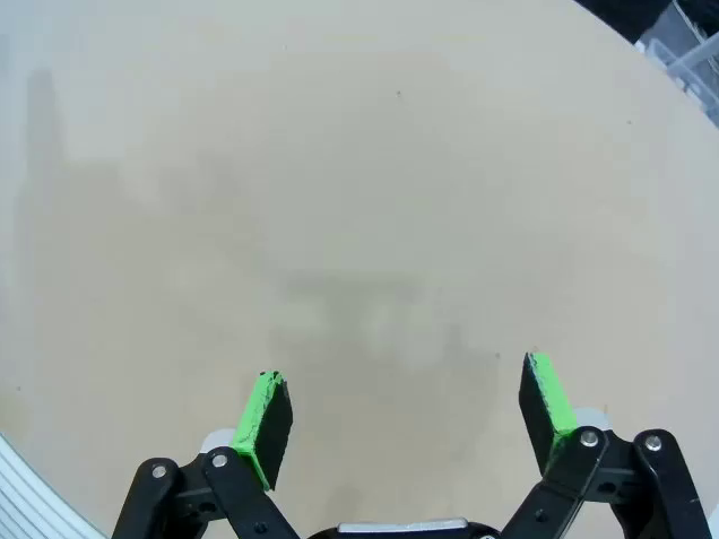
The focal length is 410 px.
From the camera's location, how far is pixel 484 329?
0.836 ft

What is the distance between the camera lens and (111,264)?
24.3 centimetres

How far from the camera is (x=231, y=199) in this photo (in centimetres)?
25.3

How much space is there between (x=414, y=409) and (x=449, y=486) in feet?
0.204

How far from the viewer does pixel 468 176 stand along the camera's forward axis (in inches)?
10.42

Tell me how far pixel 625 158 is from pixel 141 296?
0.378 metres

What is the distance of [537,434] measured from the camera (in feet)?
0.347

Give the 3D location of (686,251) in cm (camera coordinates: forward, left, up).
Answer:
(27.5, -28.4, 1.7)

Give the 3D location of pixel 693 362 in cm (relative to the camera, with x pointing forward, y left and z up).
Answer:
(26.5, -29.2, -7.9)

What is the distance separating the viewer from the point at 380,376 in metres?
0.247

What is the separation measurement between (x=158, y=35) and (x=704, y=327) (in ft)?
1.725

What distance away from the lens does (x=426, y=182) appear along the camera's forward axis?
26.2 cm

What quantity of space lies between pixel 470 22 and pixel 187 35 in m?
0.225

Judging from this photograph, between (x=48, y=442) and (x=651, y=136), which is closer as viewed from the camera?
(x=48, y=442)

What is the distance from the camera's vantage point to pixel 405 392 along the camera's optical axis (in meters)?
0.247

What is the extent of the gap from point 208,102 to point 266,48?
0.194ft

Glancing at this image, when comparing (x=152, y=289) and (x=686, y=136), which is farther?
(x=686, y=136)

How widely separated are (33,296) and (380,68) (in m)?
0.306

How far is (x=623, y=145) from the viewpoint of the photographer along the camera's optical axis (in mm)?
279

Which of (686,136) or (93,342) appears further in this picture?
(686,136)

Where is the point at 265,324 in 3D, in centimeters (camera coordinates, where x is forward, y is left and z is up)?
(24.6, 5.8, -3.4)
